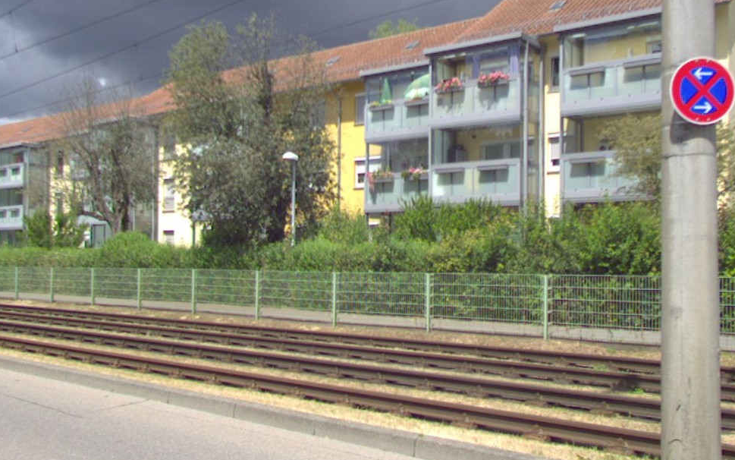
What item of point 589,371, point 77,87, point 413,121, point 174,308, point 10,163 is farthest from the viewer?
point 10,163

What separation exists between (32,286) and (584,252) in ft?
76.8

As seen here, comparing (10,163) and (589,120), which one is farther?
(10,163)

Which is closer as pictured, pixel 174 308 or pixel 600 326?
pixel 600 326

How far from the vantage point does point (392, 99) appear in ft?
99.2

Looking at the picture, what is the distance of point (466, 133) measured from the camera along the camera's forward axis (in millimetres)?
26959

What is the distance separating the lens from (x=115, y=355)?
1260 centimetres

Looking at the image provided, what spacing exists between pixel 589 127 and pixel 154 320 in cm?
1459

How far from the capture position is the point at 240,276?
2161 cm

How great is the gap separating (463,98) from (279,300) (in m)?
9.36

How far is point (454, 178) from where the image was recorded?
25191 mm

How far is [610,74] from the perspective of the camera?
2227 cm

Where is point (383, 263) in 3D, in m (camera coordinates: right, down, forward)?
(0.37, 0.77, 18.15)

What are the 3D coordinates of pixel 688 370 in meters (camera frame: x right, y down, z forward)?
(4.31, 1.84, 10.27)

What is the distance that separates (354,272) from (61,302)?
10.8 meters

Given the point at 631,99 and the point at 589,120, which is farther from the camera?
the point at 589,120

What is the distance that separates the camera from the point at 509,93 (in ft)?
79.1

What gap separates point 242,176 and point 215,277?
3.54 metres

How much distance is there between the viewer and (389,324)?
1607 centimetres

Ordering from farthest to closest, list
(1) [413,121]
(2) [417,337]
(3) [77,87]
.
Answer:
(3) [77,87] → (1) [413,121] → (2) [417,337]

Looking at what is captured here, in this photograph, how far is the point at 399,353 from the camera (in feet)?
40.6

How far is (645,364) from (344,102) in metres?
22.8

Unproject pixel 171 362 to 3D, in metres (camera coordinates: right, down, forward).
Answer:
(-3.03, 1.99, 11.62)
